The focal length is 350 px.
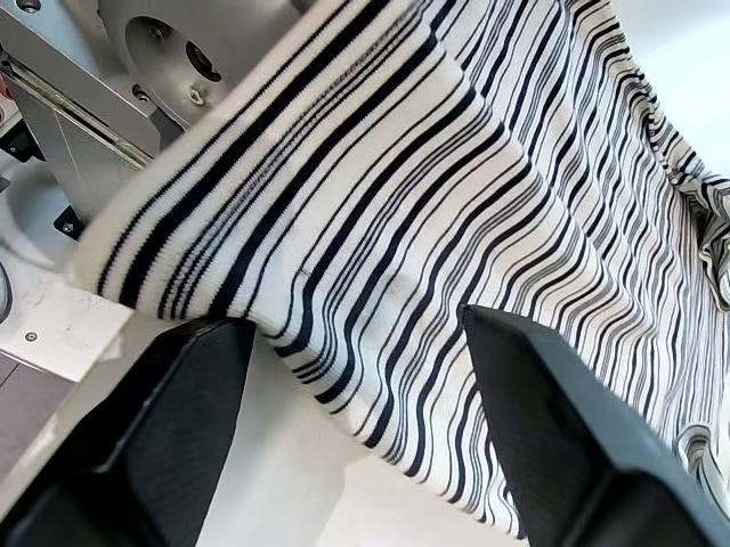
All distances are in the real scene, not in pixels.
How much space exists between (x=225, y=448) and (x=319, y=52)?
0.10 metres

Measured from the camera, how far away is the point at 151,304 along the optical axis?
0.08 m

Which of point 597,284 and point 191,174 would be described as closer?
point 191,174

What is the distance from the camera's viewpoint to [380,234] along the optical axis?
4.33 inches

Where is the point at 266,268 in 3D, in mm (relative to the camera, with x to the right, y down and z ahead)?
(-25, -7, 89)

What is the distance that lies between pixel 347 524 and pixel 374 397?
54 millimetres

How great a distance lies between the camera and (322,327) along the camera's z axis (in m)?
0.10

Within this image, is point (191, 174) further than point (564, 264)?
No

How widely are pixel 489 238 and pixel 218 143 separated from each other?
99 mm

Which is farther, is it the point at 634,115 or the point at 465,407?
the point at 634,115

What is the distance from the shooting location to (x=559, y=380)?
6.0 centimetres

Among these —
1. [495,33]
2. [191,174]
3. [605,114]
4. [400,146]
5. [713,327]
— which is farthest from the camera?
[713,327]

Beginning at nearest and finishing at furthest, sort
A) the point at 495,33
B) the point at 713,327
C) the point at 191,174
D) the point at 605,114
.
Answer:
1. the point at 191,174
2. the point at 495,33
3. the point at 605,114
4. the point at 713,327

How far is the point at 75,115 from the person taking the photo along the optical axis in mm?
235

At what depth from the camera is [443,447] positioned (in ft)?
0.41

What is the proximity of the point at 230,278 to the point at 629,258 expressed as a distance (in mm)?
215

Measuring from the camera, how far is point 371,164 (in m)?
0.10

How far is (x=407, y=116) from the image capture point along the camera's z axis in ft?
0.33

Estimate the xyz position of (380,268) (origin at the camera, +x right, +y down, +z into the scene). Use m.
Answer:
(0.006, -0.008, 0.112)

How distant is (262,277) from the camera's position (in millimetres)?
88

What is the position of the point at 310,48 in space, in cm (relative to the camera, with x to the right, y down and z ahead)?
(-1.3, -6.1, 8.6)

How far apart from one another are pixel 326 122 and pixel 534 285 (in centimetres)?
10.9

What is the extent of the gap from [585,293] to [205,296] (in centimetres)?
16.3
